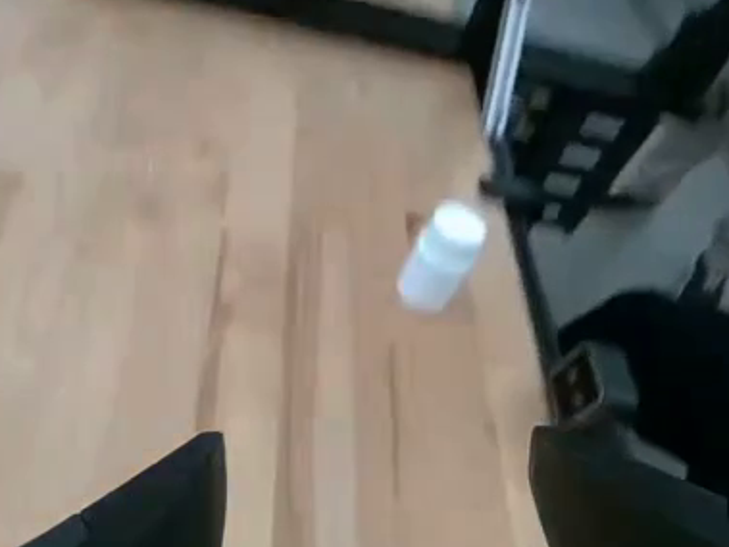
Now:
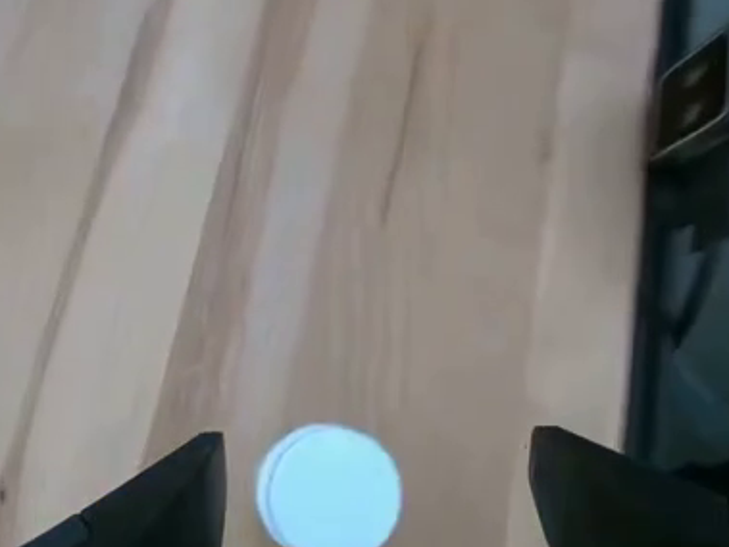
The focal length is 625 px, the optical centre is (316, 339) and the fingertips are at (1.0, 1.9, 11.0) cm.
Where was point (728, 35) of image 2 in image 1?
[586, 354]
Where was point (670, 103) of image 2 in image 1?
[561, 390]
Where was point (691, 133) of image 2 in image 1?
[584, 413]
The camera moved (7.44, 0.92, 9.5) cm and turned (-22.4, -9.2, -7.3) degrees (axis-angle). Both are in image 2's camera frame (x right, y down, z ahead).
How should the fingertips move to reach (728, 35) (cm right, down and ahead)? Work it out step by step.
Match in image 1: (586, 354)
Lens distortion: small
Corrected for the turn = (586, 354) rotated by (22.4, 9.2, 7.3) degrees = (750, 137)
Shift in y = 137 − 35 = 102 px
Pixels from centre = 137 − 339 = -202 px
Depth = (focal length × move down − pixels from centre × move ahead) / shift = (625 × 0.92 − (-202) × 9.5) / 102 = (575 − (-1919)) / 102 = 2494 / 102 = 24.5 cm
Right of the camera ≈ 16.4 cm
Down from the camera ≈ -12.1 cm
From the fingertips = (right, down, depth) − fingertips = (16.4, -12.1, 24.5) − (1.0, 1.9, 11.0) = (15.4, -14.0, 13.5) cm
Between the fingers? no
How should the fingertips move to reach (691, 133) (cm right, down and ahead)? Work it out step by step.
Match in image 1: (584, 413)
Lens distortion: small
Corrected for the turn = (584, 413) rotated by (22.4, 9.2, 7.3) degrees = (724, 205)
Shift in y = 205 − 133 = 72 px
Pixels from centre = 205 − 339 = -134 px
Depth = (focal length × move down − pixels from centre × move ahead) / shift = (625 × 0.92 − (-134) × 9.5) / 72 = (575 − (-1273)) / 72 = 1848 / 72 = 25.7 cm
Right of the camera ≈ 15.6 cm
Down from the camera ≈ -8.5 cm
From the fingertips = (right, down, depth) − fingertips = (15.6, -8.5, 25.7) − (1.0, 1.9, 11.0) = (14.6, -10.4, 14.7) cm
Between the fingers? no
